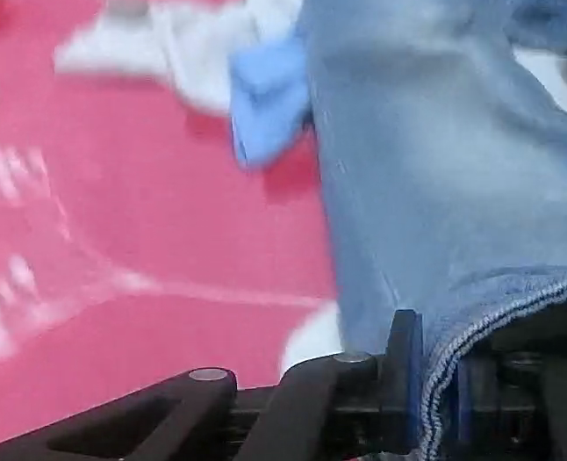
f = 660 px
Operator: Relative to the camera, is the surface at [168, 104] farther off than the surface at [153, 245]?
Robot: yes
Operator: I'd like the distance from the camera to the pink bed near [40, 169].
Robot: 17.2 in
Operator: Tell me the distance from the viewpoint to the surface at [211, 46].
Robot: 19.6 in
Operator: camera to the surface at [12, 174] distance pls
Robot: 17.1 in
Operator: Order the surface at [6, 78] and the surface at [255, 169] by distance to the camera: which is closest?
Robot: the surface at [255, 169]
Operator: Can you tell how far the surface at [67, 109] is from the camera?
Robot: 18.8 in
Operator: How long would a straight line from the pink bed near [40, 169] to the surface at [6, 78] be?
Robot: 5.0 in
